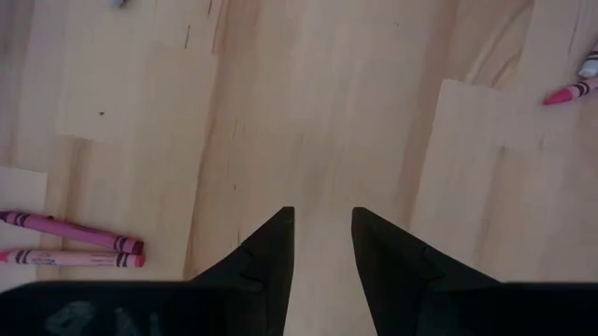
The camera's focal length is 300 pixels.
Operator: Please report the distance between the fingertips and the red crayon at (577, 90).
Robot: The gap is 18.9 centimetres.
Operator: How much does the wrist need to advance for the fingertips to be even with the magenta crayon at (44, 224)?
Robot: 6.6 centimetres or so.
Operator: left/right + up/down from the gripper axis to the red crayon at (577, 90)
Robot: Go 15.9 centimetres right and 3.9 centimetres up.
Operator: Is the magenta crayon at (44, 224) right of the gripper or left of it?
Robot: That's left.
